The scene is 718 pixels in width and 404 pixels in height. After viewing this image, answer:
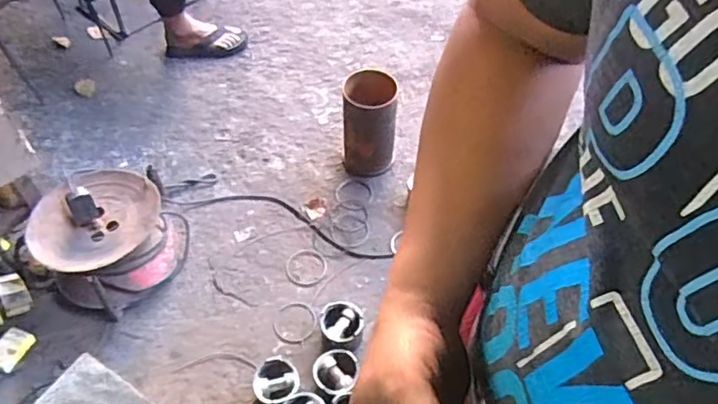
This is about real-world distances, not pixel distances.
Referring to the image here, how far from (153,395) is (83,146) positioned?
79.6 centimetres

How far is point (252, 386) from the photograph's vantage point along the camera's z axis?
49.90 inches

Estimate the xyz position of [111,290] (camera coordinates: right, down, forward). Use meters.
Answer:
(-0.578, 0.206, 1.412)

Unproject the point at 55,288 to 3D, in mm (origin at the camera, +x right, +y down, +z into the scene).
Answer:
(-738, 211, 1474)

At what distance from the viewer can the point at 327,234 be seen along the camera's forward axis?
5.108 ft

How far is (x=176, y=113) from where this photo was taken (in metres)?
1.808

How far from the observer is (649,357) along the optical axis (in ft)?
0.800

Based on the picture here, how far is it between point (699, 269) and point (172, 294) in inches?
54.50

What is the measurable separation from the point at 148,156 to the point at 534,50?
1484 mm

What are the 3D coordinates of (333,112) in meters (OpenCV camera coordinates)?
(-0.077, -0.270, 1.817)

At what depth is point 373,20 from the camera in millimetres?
2063

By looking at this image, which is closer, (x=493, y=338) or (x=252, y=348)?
(x=493, y=338)

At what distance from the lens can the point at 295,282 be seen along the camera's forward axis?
148.0 centimetres

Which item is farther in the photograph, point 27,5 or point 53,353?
point 27,5

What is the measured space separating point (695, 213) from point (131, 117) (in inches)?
71.31

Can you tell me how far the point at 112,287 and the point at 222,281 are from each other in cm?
25.1

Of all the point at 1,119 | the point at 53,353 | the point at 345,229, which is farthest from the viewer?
the point at 345,229

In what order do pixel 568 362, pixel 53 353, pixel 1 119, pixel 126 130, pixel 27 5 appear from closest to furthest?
pixel 568 362
pixel 1 119
pixel 53 353
pixel 126 130
pixel 27 5

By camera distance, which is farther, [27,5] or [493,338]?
[27,5]

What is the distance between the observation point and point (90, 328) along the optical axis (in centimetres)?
137.2

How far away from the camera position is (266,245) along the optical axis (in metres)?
1.543

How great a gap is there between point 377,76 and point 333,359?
0.682 m

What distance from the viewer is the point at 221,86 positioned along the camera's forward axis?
187.0 centimetres
